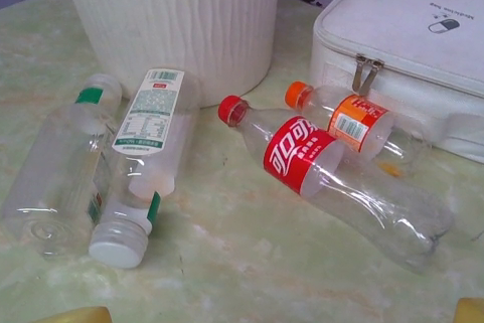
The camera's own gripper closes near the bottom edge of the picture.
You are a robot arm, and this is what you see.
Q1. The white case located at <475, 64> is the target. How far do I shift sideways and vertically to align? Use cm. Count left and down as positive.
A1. (-19.0, -0.6)

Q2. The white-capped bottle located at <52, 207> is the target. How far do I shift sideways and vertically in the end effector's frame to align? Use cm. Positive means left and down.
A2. (+16.4, +7.3)

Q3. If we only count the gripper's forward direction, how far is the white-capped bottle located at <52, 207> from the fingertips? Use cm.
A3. 17.7

